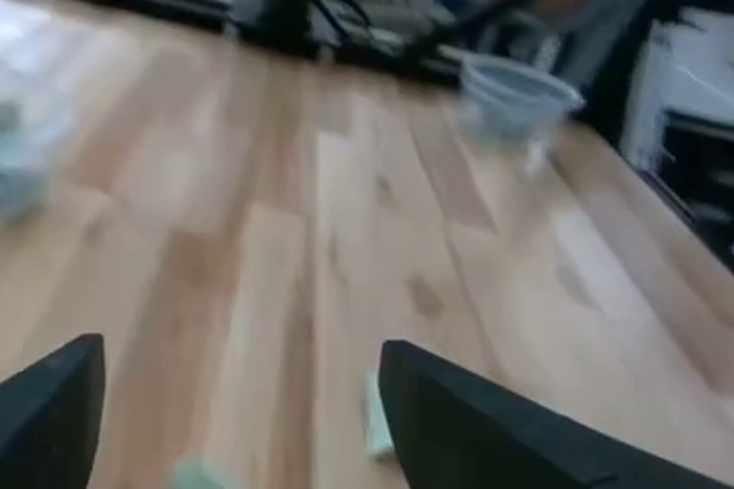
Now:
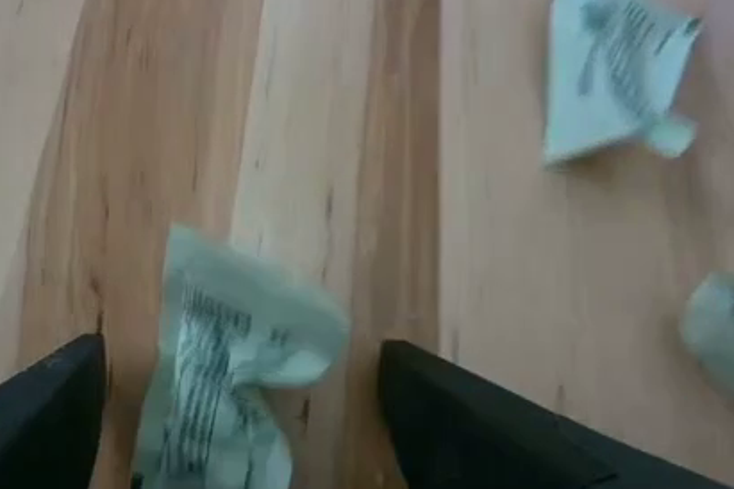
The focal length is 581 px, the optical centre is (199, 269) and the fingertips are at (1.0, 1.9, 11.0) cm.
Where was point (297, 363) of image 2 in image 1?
out of view
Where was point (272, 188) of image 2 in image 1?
[225, 444]
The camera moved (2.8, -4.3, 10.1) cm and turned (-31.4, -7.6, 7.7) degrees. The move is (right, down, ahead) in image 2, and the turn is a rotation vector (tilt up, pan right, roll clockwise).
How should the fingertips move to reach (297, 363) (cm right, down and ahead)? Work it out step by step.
In image 1: out of view, so can't triangulate
Depth by eye ≈ 10.3 cm
Right of the camera = (x − centre x) × depth ÷ focal length = (297 − 199) × 10.3 ÷ 581 = 1.7 cm
Down from the camera = (y − centre y) × depth ÷ focal length = (363 − 269) × 10.3 ÷ 581 = 1.7 cm
From the fingertips = (right, down, depth) − fingertips = (1.7, 1.7, 10.3) − (1.0, 1.9, 11.0) = (0.7, -0.2, -0.7) cm
Would closing now pinch that exact spot? yes
